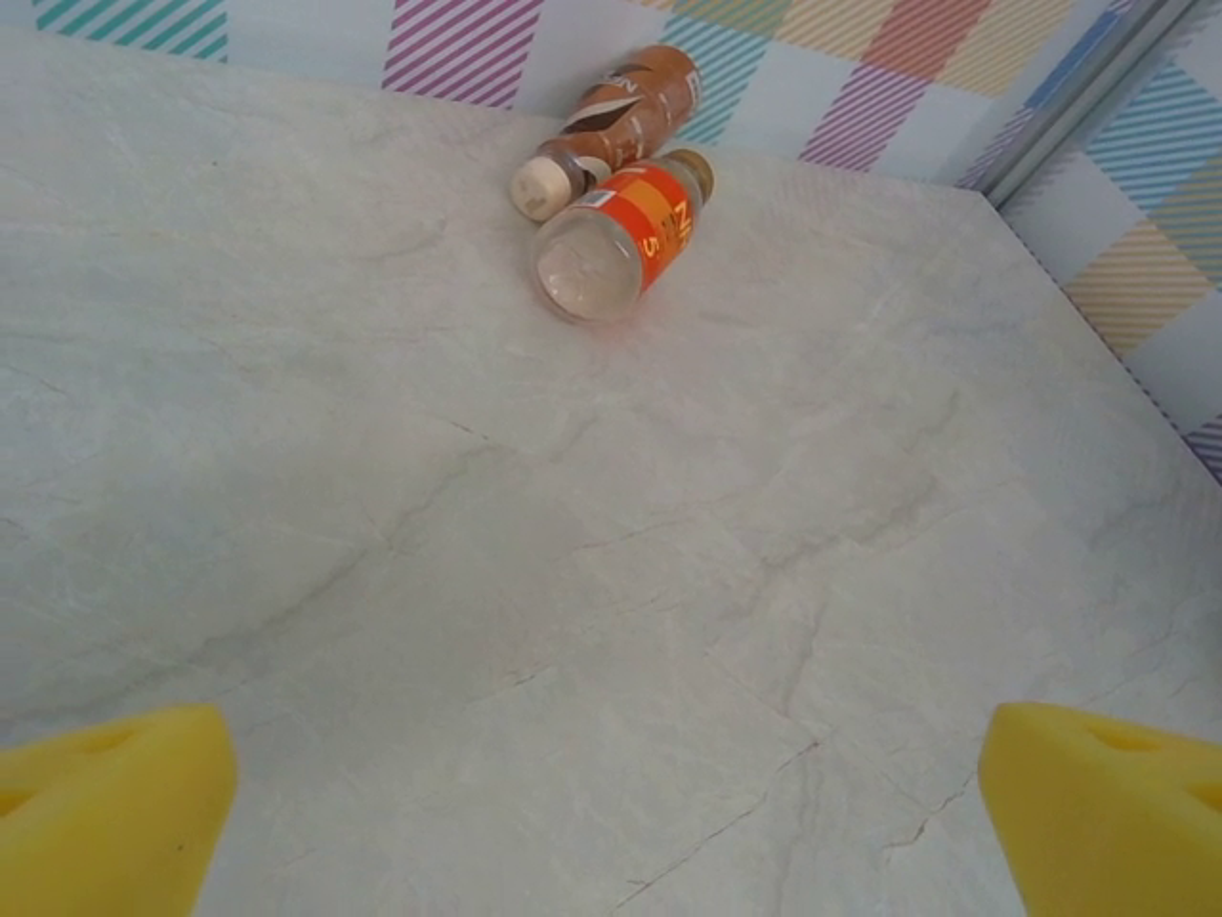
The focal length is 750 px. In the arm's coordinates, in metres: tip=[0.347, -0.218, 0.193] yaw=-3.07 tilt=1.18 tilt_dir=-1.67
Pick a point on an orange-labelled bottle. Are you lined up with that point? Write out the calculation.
Orange-labelled bottle: pixel (621, 239)
Spot straight below the gripper: below the image
Gap right in the image: about 0.053 m
Gap up in the image: about 0.274 m
Image right, in the arm's axes = (cos(yaw), sin(yaw)) = (cos(-3.07), sin(-3.07)) = (-0.997, -0.072)
Image up, in the arm's axes = (-sin(yaw), cos(yaw)) = (0.072, -0.997)
Move = gap right * image right + gap up * image up = 0.053 * (-0.997, -0.072) + 0.274 * (0.072, -0.997) = (-0.033, -0.277) m
New position = tip + move = (0.347, -0.218) + (-0.033, -0.277) = (0.314, -0.495) m
Distance to move = sqrt((-0.033)^2 + (-0.277)^2) = 0.279 m
Lined up (within 0.02 m)? 0.279 >= 0.02, so no
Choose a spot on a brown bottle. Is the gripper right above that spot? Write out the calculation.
Brown bottle: pixel (613, 119)
Spot straight below the gripper: below the image
Gap right in the image: about 0.053 m
Gap up in the image: about 0.402 m
Image right, in the arm's axes = (cos(yaw), sin(yaw)) = (cos(-3.07), sin(-3.07)) = (-0.997, -0.072)
Image up, in the arm's axes = (-sin(yaw), cos(yaw)) = (0.072, -0.997)
Move = gap right * image right + gap up * image up = 0.053 * (-0.997, -0.072) + 0.402 * (0.072, -0.997) = (-0.024, -0.405) m
New position = tip + move = (0.347, -0.218) + (-0.024, -0.405) = (0.323, -0.623) m
Distance to move = sqrt((-0.024)^2 + (-0.405)^2) = 0.406 m
Lined up (within 0.02 m)? 0.406 >= 0.02, so no
